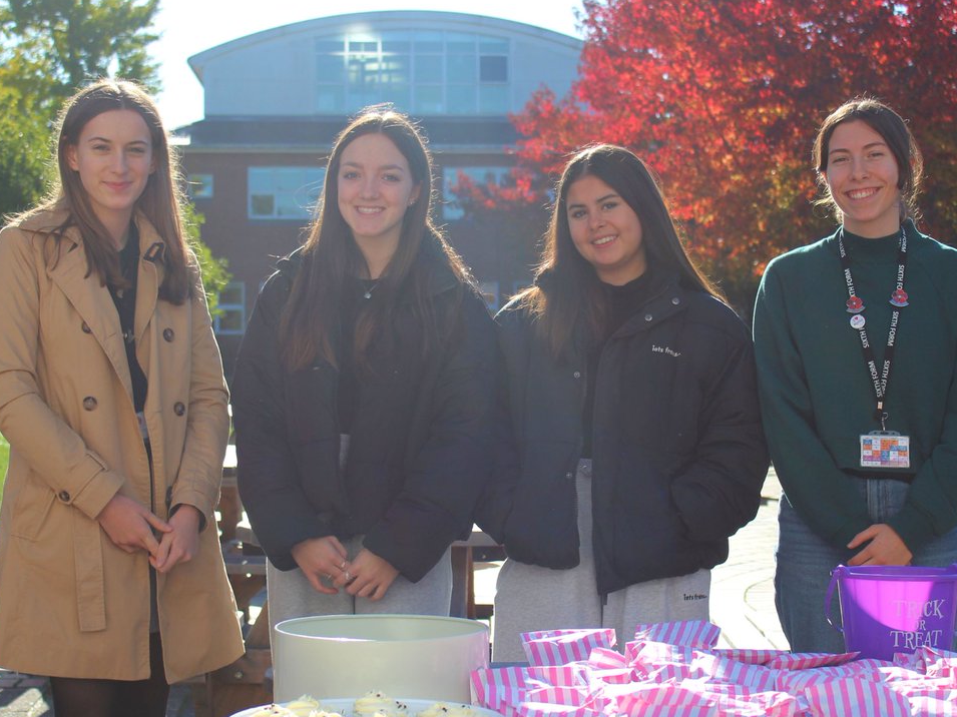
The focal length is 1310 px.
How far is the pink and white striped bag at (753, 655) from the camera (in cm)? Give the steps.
Endpoints: (712, 650), (786, 653)
Physical size: about 14.1 cm
Size in the image = sqrt((786 - 712)^2 + (653 - 650)^2) = 74 px
Depth = focal length * physical size / size in the image = 1310 * 14.1 / 74 = 249.6 cm
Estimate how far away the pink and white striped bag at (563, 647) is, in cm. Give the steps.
Endpoints: (523, 649), (616, 644)
Physical size: about 17.8 cm
Size in the image = sqrt((616 - 523)^2 + (649 - 644)^2) = 93 px
Depth = focal length * physical size / size in the image = 1310 * 17.8 / 93 = 250.7 cm
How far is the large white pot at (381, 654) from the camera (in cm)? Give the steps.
Endpoints: (271, 657), (490, 658)
Physical size: about 37.6 cm
Size in the image = sqrt((490 - 271)^2 + (658 - 657)^2) = 219 px
Depth = focal length * physical size / size in the image = 1310 * 37.6 / 219 = 224.9 cm
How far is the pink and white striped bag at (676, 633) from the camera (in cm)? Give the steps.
Endpoints: (638, 627), (719, 637)
Physical size: about 15.8 cm
Size in the image = sqrt((719 - 638)^2 + (637 - 627)^2) = 82 px
Depth = focal length * physical size / size in the image = 1310 * 15.8 / 82 = 252.4 cm
